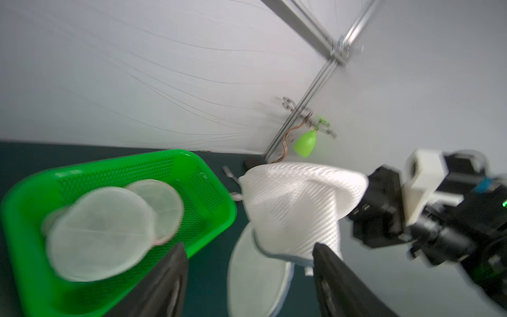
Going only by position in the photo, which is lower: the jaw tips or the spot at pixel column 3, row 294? The spot at pixel column 3, row 294
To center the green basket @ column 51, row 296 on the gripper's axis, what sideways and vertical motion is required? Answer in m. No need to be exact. Left by 0.30 metres / down by 0.22 metres
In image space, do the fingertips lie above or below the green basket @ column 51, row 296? Above
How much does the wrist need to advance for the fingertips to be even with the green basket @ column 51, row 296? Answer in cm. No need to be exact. 9 centimetres
